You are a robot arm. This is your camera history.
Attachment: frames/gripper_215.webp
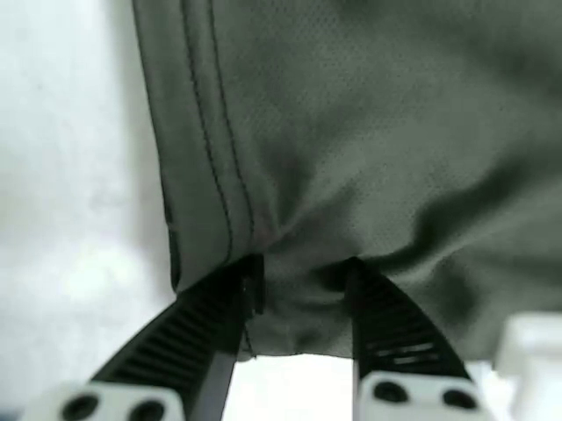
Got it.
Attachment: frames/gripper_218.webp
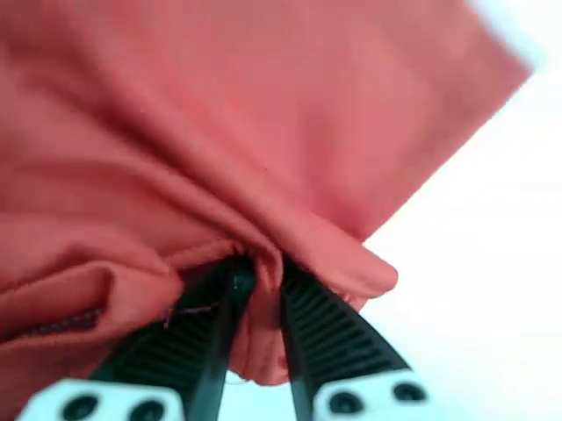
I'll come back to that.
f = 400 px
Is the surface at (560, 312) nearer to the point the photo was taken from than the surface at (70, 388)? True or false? false
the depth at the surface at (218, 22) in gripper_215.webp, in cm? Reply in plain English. Roughly 10.8 cm from the viewpoint.
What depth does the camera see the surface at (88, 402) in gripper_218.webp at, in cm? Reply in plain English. The surface at (88, 402) in gripper_218.webp sits about 7.1 cm away.
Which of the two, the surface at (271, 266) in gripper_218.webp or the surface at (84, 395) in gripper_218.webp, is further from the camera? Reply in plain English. the surface at (271, 266) in gripper_218.webp
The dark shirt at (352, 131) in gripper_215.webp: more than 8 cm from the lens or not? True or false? true
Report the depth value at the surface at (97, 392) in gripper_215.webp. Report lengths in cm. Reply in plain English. About 7.3 cm from the camera.
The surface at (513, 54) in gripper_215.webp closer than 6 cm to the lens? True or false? false
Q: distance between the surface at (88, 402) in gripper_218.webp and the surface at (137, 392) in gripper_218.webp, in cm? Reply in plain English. Just about 0.9 cm.
